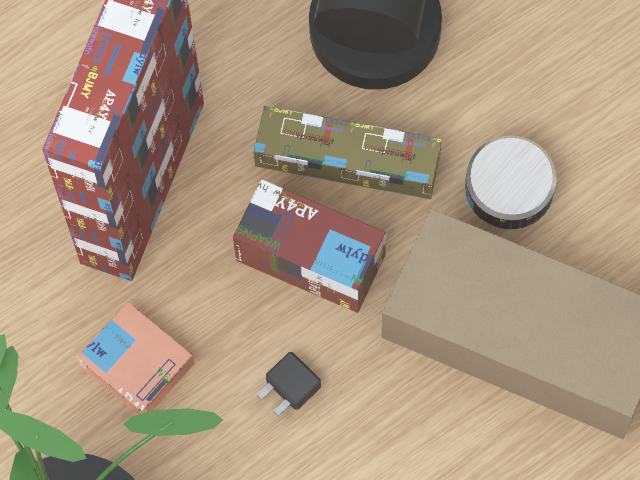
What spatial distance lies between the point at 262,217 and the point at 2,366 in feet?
1.28

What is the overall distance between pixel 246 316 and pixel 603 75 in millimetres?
421

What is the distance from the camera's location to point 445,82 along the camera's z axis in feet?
8.01

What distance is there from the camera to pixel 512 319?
2279 mm

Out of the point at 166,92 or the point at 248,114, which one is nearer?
the point at 166,92

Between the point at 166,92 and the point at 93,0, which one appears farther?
the point at 93,0

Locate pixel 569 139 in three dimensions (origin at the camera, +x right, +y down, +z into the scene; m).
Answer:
(0.240, -0.097, 2.420)

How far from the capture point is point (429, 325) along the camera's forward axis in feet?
7.47

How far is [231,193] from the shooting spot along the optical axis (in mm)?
2408

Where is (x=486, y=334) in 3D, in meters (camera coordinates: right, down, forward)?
(0.150, 0.085, 2.275)

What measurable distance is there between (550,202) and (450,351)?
0.19 metres

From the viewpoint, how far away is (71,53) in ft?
8.06

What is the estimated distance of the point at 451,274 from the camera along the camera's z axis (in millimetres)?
2294

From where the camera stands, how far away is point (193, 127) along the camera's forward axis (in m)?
2.42

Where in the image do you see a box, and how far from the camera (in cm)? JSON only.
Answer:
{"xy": [125, 129], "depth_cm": 213.6}

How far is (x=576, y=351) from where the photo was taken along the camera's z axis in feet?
7.44

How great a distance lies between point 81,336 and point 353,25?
387 millimetres

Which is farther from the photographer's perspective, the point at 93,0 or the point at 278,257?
the point at 93,0
